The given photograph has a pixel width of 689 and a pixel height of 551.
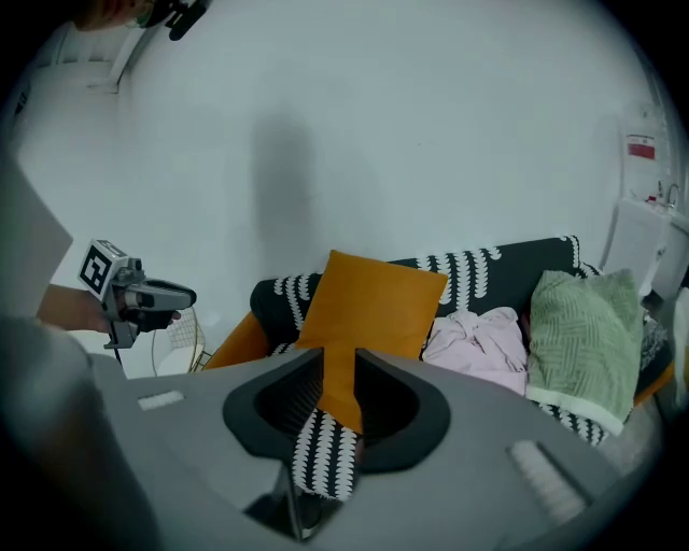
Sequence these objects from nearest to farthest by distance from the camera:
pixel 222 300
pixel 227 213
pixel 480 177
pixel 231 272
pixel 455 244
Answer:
pixel 480 177, pixel 455 244, pixel 227 213, pixel 231 272, pixel 222 300

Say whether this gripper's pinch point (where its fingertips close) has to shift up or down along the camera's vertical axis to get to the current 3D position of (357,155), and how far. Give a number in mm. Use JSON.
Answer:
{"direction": "up", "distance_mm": 397}

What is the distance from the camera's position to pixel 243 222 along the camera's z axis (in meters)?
0.61

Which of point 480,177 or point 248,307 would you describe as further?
point 248,307

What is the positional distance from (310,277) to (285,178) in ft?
1.26

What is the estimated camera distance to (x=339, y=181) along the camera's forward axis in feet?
1.54

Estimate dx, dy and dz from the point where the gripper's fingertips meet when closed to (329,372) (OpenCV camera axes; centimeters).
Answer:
(-2.6, 21.0, 27.5)

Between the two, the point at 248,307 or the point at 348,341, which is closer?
the point at 348,341

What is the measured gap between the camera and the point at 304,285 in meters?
0.65

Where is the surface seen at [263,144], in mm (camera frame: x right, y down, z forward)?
(-271, -435, 438)

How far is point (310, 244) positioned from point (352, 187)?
0.26 metres

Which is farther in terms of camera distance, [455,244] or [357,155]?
[455,244]

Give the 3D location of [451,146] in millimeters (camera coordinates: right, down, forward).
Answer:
(311, -358, 344)

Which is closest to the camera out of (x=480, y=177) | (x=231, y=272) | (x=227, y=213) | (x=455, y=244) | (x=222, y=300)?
(x=480, y=177)

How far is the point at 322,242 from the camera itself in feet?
1.95

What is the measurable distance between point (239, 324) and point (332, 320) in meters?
0.54

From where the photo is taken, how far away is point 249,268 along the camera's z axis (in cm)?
72.8

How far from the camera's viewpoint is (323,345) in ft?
1.38

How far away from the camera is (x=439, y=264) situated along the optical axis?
0.50 metres

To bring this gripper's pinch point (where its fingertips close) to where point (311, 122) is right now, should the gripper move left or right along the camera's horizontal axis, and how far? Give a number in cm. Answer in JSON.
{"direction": "left", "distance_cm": 8.7}

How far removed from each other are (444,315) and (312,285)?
508 mm

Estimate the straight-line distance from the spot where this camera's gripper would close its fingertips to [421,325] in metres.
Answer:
0.37

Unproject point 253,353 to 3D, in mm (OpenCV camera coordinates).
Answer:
(-416, 382, 656)

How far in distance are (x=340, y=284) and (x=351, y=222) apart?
8.36 inches

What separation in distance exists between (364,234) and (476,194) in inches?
15.32

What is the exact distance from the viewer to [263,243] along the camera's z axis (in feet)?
2.12

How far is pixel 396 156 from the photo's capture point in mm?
398
